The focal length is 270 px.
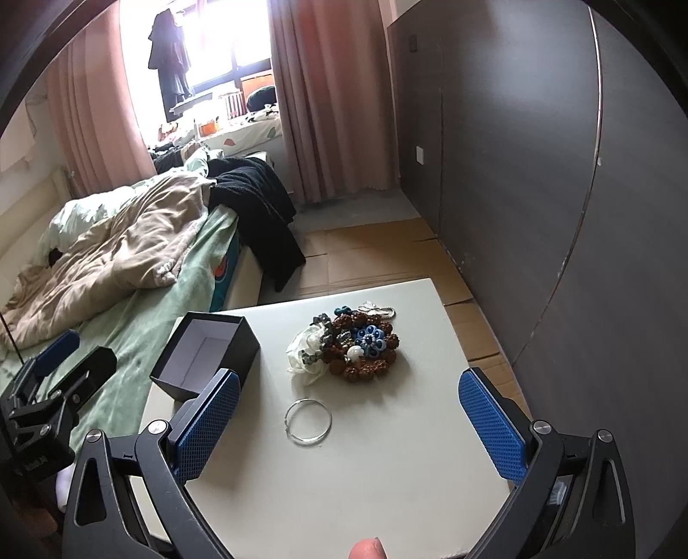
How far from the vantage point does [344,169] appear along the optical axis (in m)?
1.541

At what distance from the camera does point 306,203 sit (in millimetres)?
1672

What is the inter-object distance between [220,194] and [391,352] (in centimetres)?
79.4

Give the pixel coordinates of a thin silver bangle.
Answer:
(308, 425)

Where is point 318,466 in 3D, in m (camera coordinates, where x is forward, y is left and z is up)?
(0.223, 0.030, -0.170)

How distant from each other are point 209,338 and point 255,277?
0.614 meters

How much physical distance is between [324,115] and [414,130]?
533mm

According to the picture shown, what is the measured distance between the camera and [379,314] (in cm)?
35.4

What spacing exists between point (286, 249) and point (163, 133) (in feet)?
7.002

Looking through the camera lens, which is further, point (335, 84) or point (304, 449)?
point (335, 84)

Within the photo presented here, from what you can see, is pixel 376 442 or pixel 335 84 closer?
pixel 376 442

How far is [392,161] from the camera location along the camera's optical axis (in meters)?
1.548

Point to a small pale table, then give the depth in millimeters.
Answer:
(387, 473), 209 millimeters

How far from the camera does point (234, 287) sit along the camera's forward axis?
2.448ft

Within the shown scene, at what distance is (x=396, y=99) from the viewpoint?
1.262m

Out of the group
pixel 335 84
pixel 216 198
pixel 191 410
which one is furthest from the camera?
pixel 335 84

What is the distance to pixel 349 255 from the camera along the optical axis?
125.0cm

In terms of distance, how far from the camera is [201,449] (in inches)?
2.65

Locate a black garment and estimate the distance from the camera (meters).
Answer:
[258, 207], 0.899 meters

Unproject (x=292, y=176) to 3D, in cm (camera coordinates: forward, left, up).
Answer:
(152.1, 35.2, 74.9)
